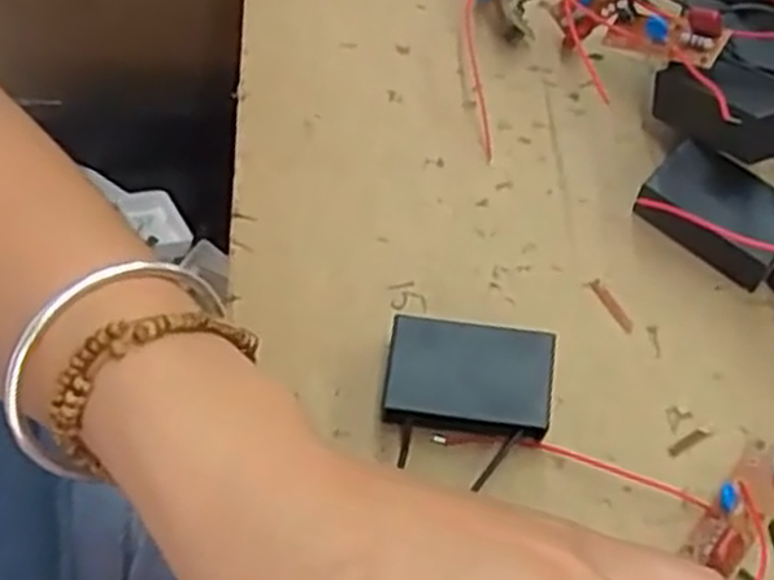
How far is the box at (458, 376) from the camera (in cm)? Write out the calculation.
Endpoints: (385, 367), (552, 387)
Real span ≈ 4.9 cm
Span in the image = √((552 − 385)² + (387 − 367)²) = 168 px
Focal length ≈ 960 px
Depth = focal length × real span ÷ span in the image = 960 × 4.9 ÷ 168 = 28.0 cm
